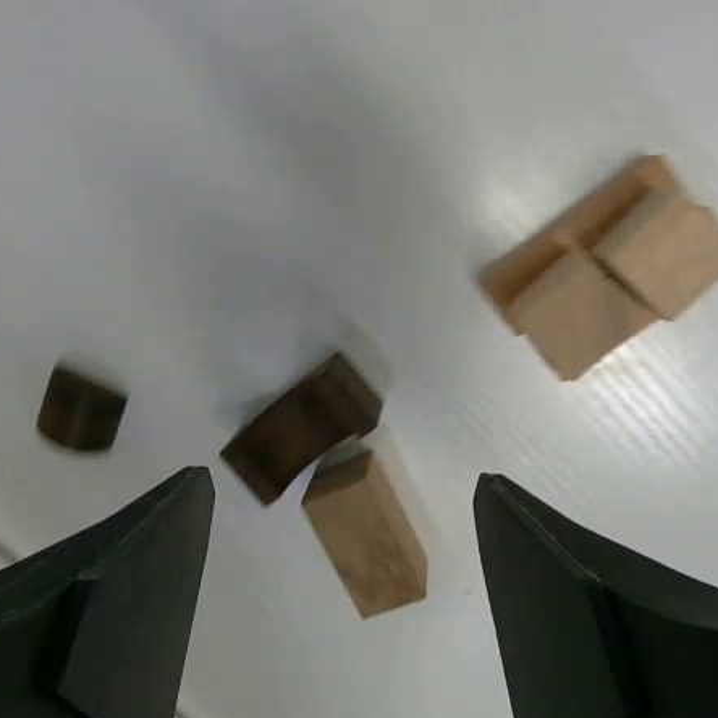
After turning this image a quarter turn clockwise, is the tan block at (x=670, y=249) above or below the dark brown block at (x=329, y=408)?
Answer:
Below.
To make space for a caption beside the dark brown block at (x=329, y=408), away from the tan block at (x=670, y=249), should the image be padded on the left or right edge?
Answer:
Left.
